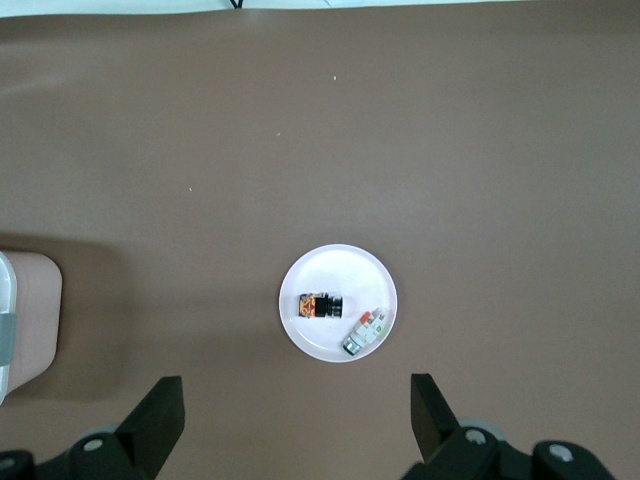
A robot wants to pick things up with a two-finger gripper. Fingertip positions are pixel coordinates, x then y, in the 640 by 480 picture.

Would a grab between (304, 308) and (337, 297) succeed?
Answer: No

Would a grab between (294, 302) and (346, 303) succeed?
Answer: Yes

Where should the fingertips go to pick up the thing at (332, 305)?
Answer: [[320, 285], [320, 320]]

